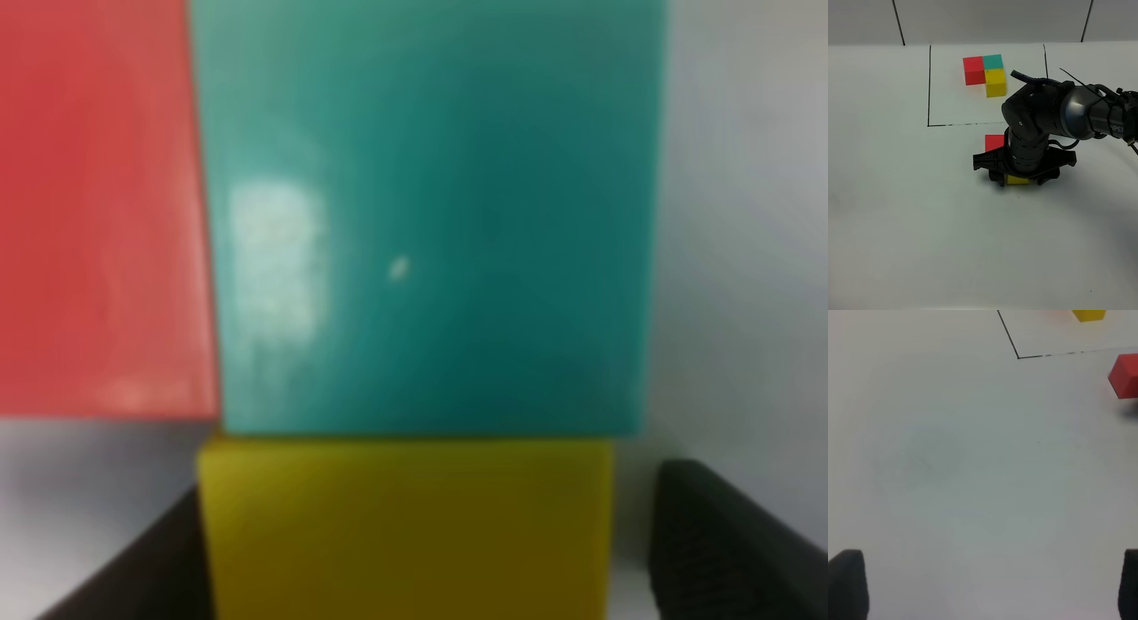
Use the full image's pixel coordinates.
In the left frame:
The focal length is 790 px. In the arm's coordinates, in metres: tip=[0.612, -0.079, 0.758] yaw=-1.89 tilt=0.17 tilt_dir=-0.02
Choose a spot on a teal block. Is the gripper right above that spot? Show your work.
Teal block: at (432, 214)
Spot straight below the gripper: (432, 506)
Offset right in the image: about -0.001 m
Offset up in the image: about 0.048 m
Image right, in the arm's axes = (cos(yaw), sin(yaw)) = (cos(-1.89), sin(-1.89)) = (-0.314, -0.949)
Image up, in the arm's axes = (-sin(yaw), cos(yaw)) = (0.949, -0.314)
Move = offset right * image right + offset up * image up = -0.001 * (-0.314, -0.949) + 0.048 * (0.949, -0.314) = (0.046, -0.014) m
Goal = tip + move = (0.612, -0.079) + (0.046, -0.014) = (0.658, -0.093) m
Length of the move = sqrt(0.046^2 + (-0.014)^2) = 0.048 m
Lined up (within 0.02 m)? 0.048 >= 0.02, so no
